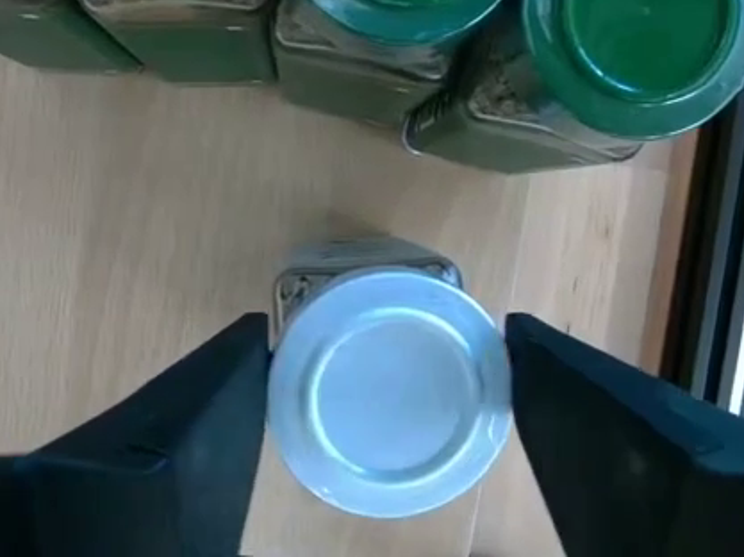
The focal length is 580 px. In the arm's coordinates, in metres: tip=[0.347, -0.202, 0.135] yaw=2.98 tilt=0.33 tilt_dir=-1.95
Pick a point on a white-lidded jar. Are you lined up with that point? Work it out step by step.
White-lidded jar: pixel (382, 382)
Spot straight below the gripper: (392, 334)
Offset right in the image ≈ -0.004 m
Offset up in the image ≈ -0.006 m
Image right, in the arm's axes = (cos(yaw), sin(yaw)) = (cos(2.98), sin(2.98)) = (-0.987, 0.161)
Image up, in the arm's axes = (-sin(yaw), cos(yaw)) = (-0.161, -0.987)
Move = offset right · image right + offset up · image up = -0.004 · (-0.987, 0.161) + (-0.006) · (-0.161, -0.987) = (0.005, 0.005) m
Target = tip + move = (0.347, -0.202) + (0.005, 0.005) = (0.352, -0.197) m
Distance to move = √(0.005² + 0.005²) = 0.007 m
Lined up (within 0.02 m)? 0.007 < 0.02, so yes
